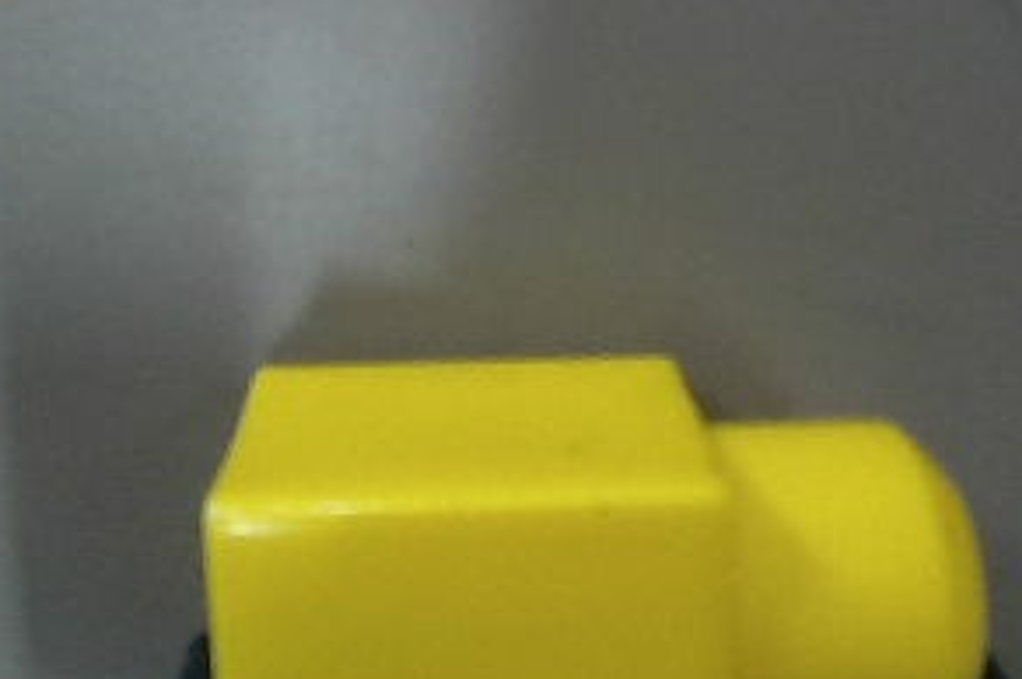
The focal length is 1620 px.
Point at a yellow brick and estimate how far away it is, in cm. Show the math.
Pixel: (540, 631)
Opposite edges: (211, 652), (988, 652)
Apparent span = 988 - 211 = 777 px
Actual span: about 6.4 cm
Depth = focal length * actual span / apparent span = 1620 * 6.4 / 777 = 13.3 cm
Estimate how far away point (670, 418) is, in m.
0.137
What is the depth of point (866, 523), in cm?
13.6
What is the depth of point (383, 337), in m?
0.167
